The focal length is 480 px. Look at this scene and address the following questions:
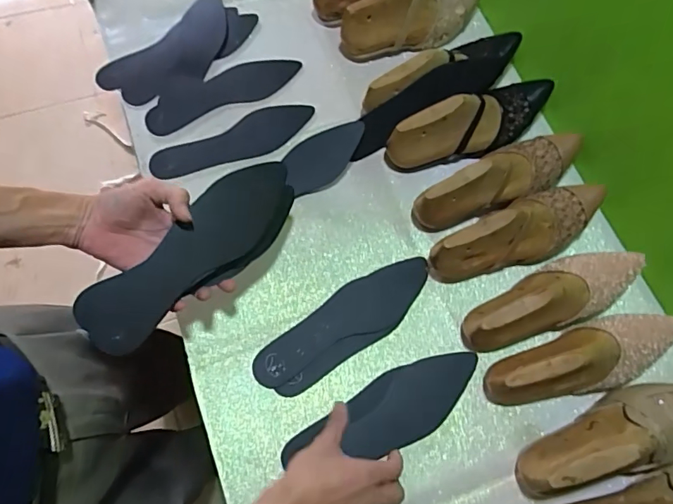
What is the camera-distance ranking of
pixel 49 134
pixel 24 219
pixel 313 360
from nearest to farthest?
pixel 24 219 < pixel 313 360 < pixel 49 134

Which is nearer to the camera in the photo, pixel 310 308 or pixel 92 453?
pixel 92 453

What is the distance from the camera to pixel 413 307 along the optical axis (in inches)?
25.68

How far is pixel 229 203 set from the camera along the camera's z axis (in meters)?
0.570

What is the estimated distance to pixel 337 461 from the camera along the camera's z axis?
50.2cm

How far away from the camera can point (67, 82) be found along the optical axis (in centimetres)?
191.7

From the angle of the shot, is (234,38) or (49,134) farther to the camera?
(49,134)

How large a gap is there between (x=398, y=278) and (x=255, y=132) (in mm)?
320

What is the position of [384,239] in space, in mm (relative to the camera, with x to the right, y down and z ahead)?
(69, -19, 691)

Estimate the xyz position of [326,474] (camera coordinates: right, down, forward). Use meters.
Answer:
(-0.010, 0.223, 0.485)

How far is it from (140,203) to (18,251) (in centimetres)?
127.6

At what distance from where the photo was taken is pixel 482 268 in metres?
0.641

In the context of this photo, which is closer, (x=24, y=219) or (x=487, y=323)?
(x=24, y=219)

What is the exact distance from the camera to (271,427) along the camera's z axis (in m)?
0.593

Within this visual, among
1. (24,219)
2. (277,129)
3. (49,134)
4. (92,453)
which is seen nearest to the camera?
(24,219)

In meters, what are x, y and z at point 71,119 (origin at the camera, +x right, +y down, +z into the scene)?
(-0.928, -0.463, 1.688)

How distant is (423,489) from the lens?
0.572 metres

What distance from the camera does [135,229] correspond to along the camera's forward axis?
52.4 cm

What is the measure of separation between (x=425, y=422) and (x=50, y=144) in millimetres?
1661

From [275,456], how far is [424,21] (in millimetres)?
672

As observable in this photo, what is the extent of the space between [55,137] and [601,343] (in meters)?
1.782

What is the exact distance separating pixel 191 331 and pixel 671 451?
0.587 m

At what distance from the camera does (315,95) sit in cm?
77.5
